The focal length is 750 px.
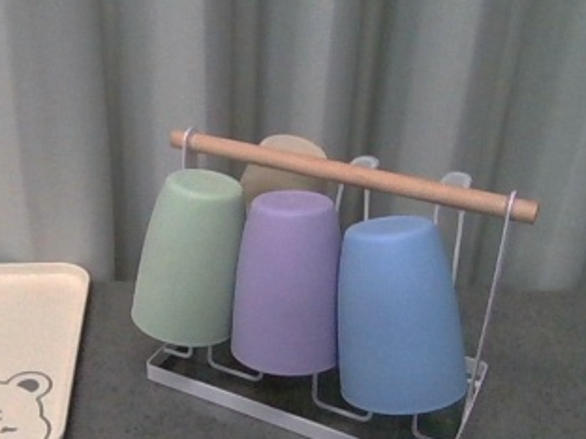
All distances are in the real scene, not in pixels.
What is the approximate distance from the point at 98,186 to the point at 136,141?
0.05 metres

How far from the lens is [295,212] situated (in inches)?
18.16

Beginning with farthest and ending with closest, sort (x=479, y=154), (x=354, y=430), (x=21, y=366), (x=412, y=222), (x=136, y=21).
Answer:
(x=479, y=154), (x=136, y=21), (x=21, y=366), (x=354, y=430), (x=412, y=222)

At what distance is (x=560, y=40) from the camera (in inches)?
27.05

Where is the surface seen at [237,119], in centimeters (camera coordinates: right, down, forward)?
(-5.1, -9.0, 68.7)

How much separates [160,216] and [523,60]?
0.37m

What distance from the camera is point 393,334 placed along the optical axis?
444mm

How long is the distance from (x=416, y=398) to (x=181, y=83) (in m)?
0.34

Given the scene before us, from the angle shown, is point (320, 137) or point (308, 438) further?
point (320, 137)

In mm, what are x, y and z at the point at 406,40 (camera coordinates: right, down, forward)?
(95, -152, 679)

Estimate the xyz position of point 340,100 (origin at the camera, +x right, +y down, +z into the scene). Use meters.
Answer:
(0.039, -0.102, 0.673)

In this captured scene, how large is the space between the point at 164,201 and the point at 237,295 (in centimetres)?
7.9

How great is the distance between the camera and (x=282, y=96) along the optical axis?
684 millimetres

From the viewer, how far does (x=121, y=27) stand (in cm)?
63.5

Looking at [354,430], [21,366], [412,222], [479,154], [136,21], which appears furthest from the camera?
[479,154]

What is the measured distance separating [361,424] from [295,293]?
0.12m

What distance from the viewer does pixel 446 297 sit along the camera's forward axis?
45.2 centimetres

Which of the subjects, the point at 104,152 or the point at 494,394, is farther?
the point at 104,152

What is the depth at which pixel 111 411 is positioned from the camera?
0.53 metres

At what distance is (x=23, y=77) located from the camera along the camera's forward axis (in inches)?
23.91

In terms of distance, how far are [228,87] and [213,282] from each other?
0.23 meters

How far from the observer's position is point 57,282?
68.5 cm

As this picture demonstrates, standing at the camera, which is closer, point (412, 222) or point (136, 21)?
point (412, 222)
